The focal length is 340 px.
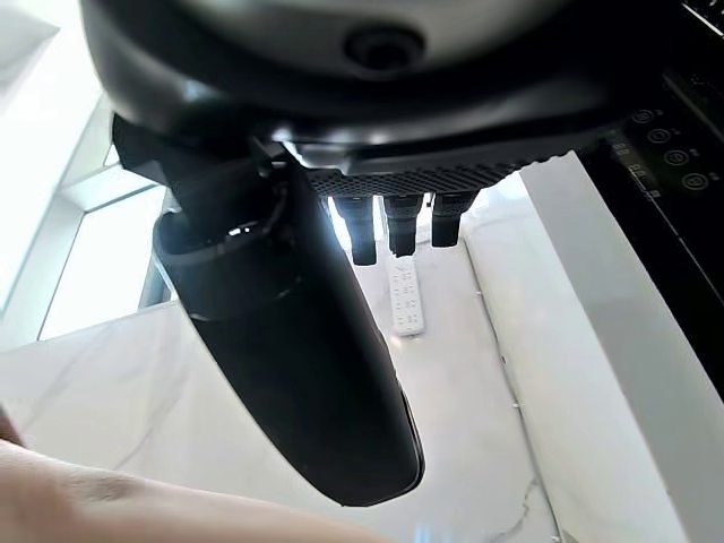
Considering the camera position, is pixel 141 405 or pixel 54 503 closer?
pixel 54 503

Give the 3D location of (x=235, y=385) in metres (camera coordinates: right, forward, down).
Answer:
(-0.026, 0.070, 0.021)

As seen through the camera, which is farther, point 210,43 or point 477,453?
point 477,453

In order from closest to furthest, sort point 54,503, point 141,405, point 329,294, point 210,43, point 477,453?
1. point 210,43
2. point 329,294
3. point 54,503
4. point 477,453
5. point 141,405

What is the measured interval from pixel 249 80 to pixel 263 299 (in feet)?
0.11

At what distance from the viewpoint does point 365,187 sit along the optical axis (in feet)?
0.26

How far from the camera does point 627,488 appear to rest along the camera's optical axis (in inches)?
8.90

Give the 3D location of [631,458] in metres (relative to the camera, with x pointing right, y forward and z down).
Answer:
(0.162, 0.203, 0.106)

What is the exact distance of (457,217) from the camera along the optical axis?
13.4 centimetres

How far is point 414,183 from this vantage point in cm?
7.5

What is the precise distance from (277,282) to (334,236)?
0.01 meters

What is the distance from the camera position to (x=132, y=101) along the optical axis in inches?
1.96

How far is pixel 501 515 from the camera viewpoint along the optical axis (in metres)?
0.60

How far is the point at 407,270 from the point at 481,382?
1.066 ft

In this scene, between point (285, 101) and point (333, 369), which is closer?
point (285, 101)

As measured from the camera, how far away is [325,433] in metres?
0.08

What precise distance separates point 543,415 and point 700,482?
45.7 centimetres

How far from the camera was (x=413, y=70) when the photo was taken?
48 millimetres

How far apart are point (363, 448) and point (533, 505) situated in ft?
2.24

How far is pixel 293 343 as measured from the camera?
6.6 centimetres

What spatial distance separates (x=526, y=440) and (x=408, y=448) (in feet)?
2.19

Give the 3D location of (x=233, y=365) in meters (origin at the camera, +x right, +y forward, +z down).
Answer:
(-0.026, 0.068, 0.017)

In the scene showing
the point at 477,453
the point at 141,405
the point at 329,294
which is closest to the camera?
the point at 329,294
